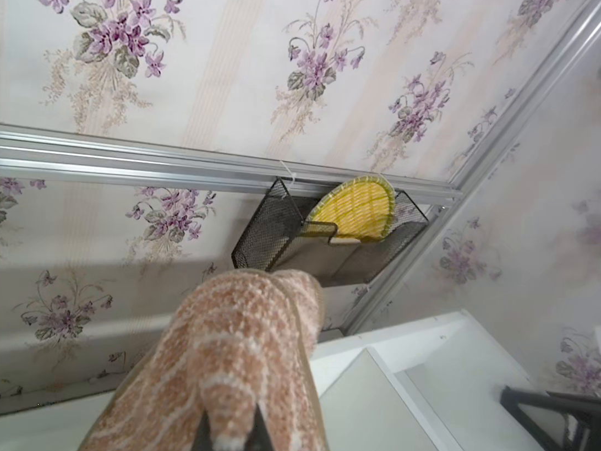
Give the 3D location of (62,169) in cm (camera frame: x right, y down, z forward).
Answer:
(-21.2, -4.6, 29.5)

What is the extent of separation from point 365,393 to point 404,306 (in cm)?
59.7

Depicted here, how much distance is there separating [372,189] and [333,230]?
0.394 feet

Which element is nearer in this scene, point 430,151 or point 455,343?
point 455,343

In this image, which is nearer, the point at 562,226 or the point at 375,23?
the point at 375,23

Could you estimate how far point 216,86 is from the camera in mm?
386

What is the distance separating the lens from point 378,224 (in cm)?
61.0

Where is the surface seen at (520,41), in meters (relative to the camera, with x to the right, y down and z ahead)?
(0.324, -0.263, 0.618)

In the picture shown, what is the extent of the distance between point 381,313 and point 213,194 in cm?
59.2

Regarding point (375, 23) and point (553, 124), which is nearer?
point (375, 23)

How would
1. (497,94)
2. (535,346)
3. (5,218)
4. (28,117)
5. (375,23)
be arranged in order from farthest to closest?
(535,346) > (497,94) > (375,23) > (5,218) > (28,117)

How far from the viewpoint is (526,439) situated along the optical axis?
0.425 meters

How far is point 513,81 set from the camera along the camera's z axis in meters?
0.678

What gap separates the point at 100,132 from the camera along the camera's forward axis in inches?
13.53

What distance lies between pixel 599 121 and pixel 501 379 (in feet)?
1.490

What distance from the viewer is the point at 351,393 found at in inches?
13.19

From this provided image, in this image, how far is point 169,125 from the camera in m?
0.383

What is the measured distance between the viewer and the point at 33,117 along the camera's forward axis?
29.8 cm

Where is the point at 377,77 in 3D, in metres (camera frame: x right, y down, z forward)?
(0.097, -0.185, 0.511)

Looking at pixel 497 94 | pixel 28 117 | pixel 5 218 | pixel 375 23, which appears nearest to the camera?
pixel 28 117

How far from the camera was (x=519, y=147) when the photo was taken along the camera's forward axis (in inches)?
28.89

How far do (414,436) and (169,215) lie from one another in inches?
13.38
